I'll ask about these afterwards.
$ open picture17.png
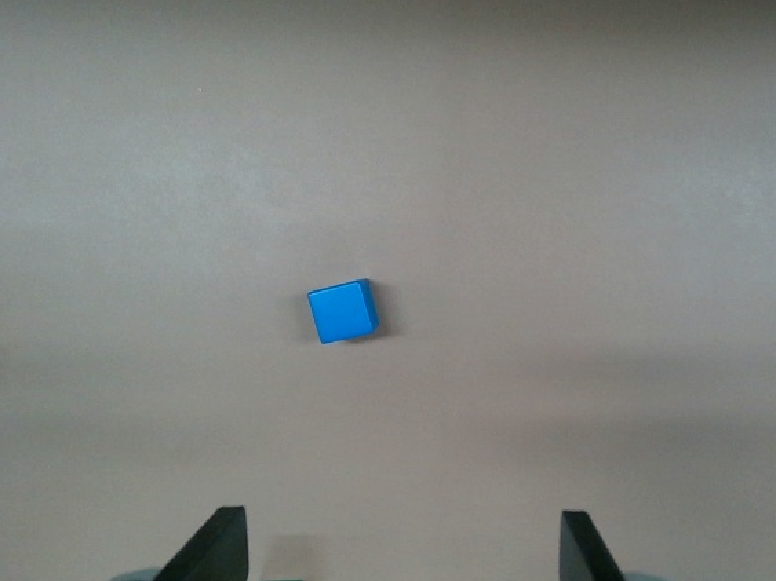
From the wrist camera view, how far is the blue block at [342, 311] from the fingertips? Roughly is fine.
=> 0.34 metres.
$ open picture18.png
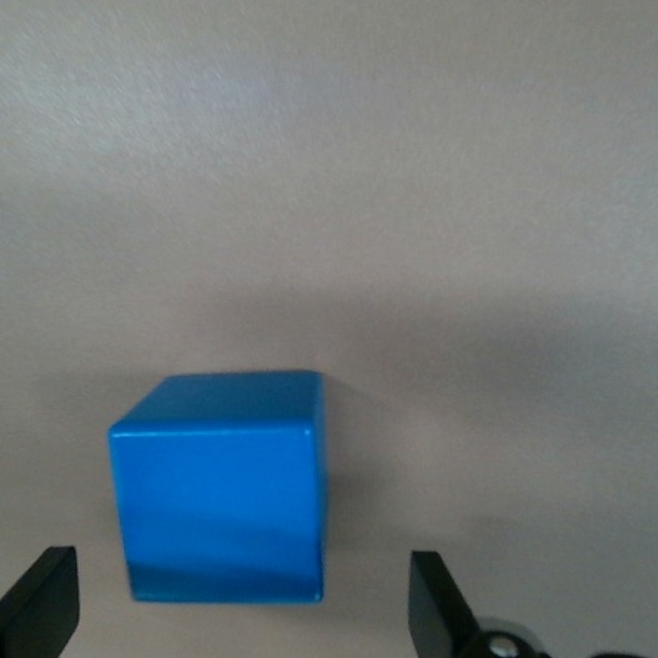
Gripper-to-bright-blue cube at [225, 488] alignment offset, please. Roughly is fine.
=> Left 0.00 metres; up 0.03 metres.
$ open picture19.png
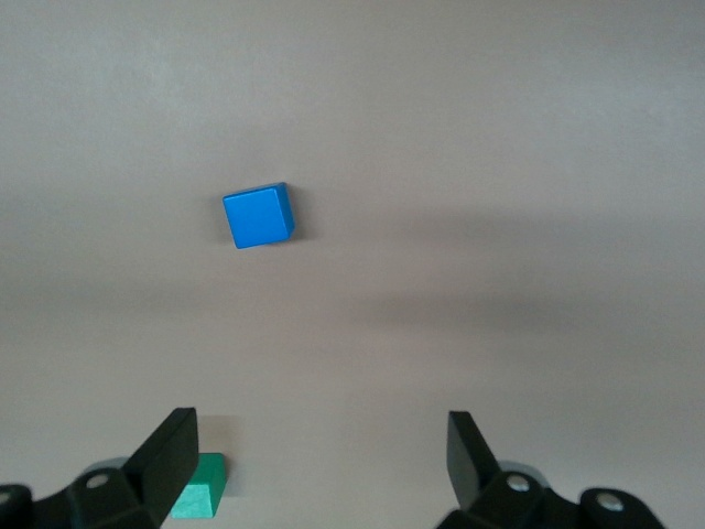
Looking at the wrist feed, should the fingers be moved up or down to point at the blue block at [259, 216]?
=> Up.
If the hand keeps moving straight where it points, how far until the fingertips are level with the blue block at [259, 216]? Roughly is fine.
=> 0.23 metres.
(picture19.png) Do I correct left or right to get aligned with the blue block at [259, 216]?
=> Left.
